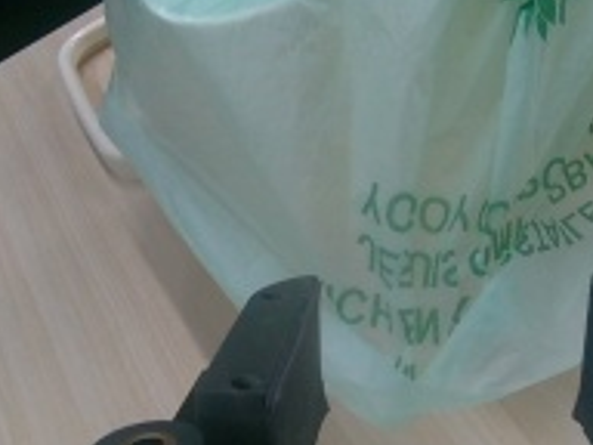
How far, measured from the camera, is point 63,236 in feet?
1.17

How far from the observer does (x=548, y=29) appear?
0.451 feet

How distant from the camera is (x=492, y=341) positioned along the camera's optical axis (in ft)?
0.47

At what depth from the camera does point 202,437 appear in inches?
2.81

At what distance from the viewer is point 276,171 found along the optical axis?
0.487 ft

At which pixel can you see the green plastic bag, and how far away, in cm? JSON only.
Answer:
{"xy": [433, 109], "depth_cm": 13.9}

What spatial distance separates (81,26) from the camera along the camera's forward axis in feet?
1.63

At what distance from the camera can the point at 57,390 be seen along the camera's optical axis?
0.29 metres

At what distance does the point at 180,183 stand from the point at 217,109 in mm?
42

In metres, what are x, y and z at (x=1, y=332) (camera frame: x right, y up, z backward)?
(-0.135, -0.052, -0.327)

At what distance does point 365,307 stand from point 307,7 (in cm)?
6.3

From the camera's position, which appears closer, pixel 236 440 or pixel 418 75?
pixel 236 440

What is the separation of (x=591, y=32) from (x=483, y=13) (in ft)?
0.08

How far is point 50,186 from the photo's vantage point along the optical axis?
388 millimetres

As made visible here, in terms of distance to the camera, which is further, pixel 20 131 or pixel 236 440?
pixel 20 131

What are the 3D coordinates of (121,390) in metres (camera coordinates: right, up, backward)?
(-0.070, -0.069, -0.279)

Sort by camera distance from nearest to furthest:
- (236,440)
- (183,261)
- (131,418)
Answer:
(236,440) < (131,418) < (183,261)

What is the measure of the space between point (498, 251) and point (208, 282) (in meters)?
0.17
